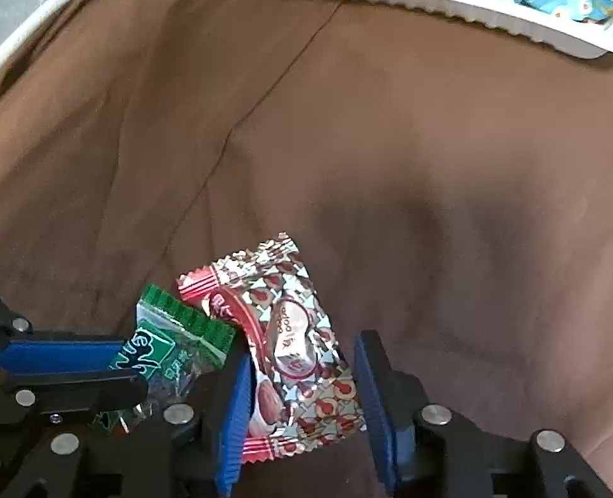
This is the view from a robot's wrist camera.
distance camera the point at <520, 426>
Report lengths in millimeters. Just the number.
110
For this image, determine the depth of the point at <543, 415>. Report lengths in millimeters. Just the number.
109
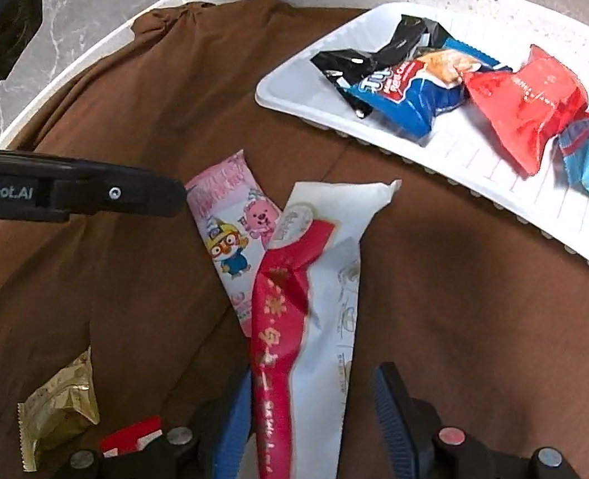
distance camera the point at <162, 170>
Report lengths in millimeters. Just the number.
221
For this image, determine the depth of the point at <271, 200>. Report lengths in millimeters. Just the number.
185
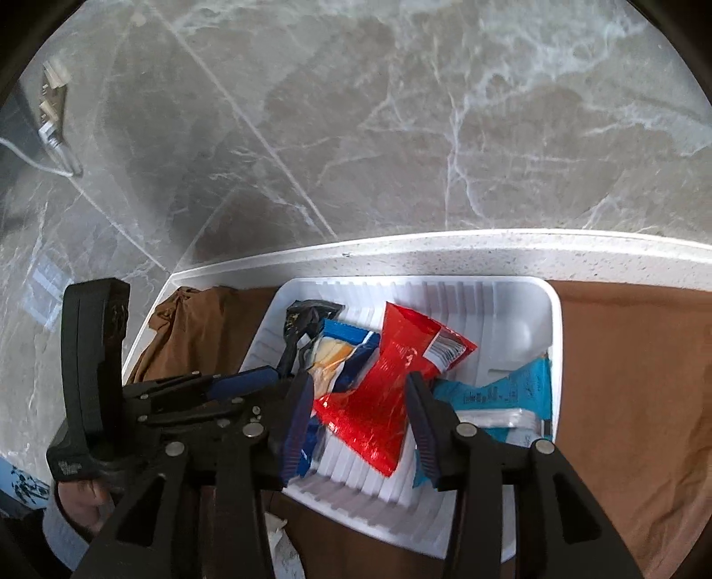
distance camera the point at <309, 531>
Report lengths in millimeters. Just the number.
162
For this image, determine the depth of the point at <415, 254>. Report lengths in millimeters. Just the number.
200
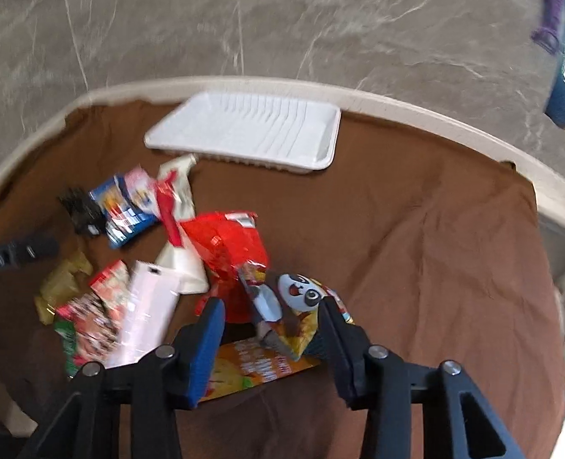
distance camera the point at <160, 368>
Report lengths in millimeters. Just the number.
63
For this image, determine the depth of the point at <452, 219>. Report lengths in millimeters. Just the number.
274
